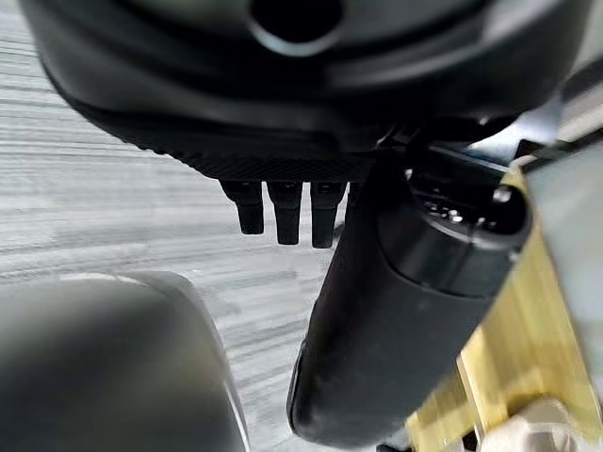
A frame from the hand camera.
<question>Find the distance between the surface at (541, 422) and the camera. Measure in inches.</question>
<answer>19.1 in</answer>
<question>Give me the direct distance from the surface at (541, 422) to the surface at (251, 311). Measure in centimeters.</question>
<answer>56.2 cm</answer>
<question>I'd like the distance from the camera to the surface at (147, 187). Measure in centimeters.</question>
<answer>58.6 cm</answer>
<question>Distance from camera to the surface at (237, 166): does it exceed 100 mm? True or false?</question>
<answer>false</answer>
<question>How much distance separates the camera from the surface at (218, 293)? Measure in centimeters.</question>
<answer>60.1 cm</answer>
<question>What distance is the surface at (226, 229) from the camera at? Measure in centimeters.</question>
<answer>64.5 cm</answer>
